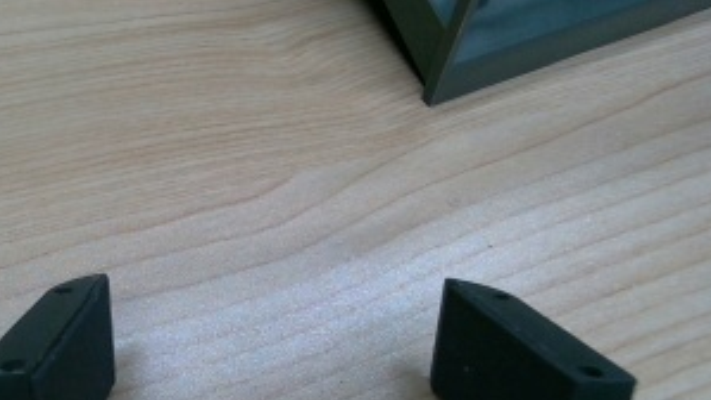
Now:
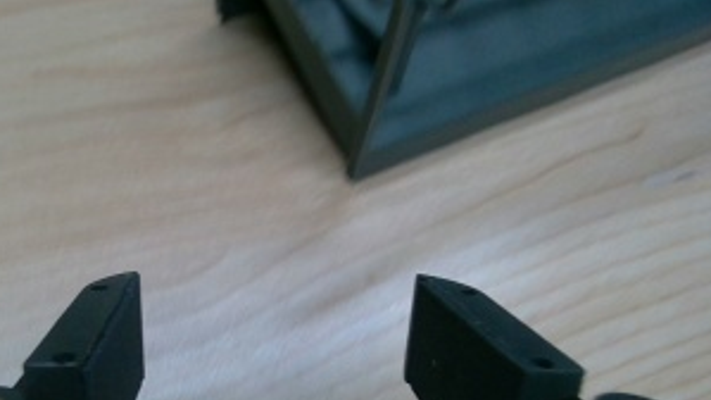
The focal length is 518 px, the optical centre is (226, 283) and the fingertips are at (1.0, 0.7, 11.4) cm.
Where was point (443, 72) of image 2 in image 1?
out of view
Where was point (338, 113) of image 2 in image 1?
[417, 35]
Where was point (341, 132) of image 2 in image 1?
[417, 58]
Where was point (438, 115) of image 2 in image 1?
[529, 32]
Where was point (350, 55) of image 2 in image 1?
out of view
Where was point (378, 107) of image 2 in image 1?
[465, 21]
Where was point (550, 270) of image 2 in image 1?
[659, 197]
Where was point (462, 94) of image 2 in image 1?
[554, 8]
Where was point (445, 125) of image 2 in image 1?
[537, 43]
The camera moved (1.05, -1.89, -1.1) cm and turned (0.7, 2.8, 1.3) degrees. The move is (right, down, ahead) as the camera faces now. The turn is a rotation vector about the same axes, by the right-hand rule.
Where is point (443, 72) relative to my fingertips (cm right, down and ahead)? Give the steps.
Match in image 1: out of view, so can't triangulate
Depth by eye ≈ 16.1 cm
Right of the camera = (x − centre x) × depth ÷ focal length = (443 − 226) × 16.1 ÷ 518 = 6.7 cm
Down from the camera = (y − centre y) × depth ÷ focal length = (72 − 283) × 16.1 ÷ 518 = -6.6 cm
From the fingertips = (right, down, depth) − fingertips = (6.7, -6.6, 16.1) − (1.0, 0.7, 11.4) = (5.7, -7.3, 4.7) cm
Would the fingertips close on that exact spot? no
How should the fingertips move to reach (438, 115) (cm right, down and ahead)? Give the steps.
Match in image 1: (529, 32)
Lens distortion: small
Corrected for the turn = (529, 32) rotated by (-0.7, -2.8, -1.3) degrees = (489, 40)
Shift in y = 40 − 115 = -75 px
Pixels from centre = 40 − 283 = -243 px
Depth = (focal length × move down − pixels from centre × move ahead) ÷ shift = (518 × (-1.89) − (-243) × (-1.1)) ÷ (-75) = (-979.02 − 267.3) ÷ (-75) = -1246.32 ÷ (-75) = 16.6 cm
Right of the camera = (x − centre x) × depth ÷ focal length = (438 − 226) × 16.6 ÷ 518 = 6.8 cm
Down from the camera = (y − centre y) × depth ÷ focal length = (115 − 283) × 16.6 ÷ 518 = -5.4 cm
From the fingertips = (right, down, depth) − fingertips = (6.8, -5.4, 16.6) − (1.0, 0.7, 11.4) = (5.8, -6.1, 5.2) cm
Would the fingertips close on that exact spot? no
